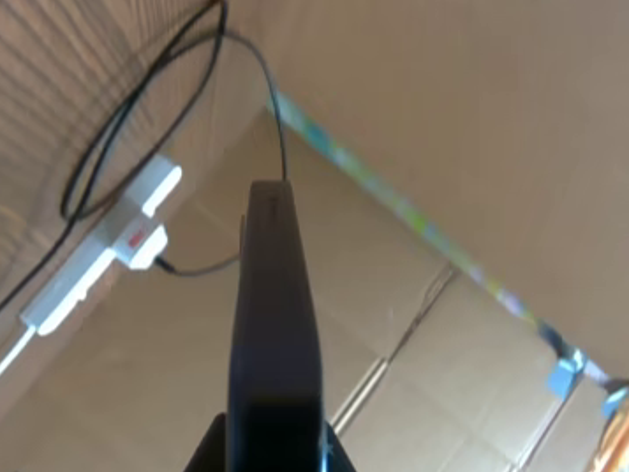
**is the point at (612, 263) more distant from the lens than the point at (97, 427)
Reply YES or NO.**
NO.

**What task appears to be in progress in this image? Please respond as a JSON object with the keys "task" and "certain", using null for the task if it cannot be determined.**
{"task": null, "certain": false}

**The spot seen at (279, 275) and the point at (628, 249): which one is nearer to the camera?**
The spot seen at (279, 275).

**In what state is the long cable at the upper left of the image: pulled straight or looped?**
Loosely looped

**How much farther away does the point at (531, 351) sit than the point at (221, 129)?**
0.307 m.

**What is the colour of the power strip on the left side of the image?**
White

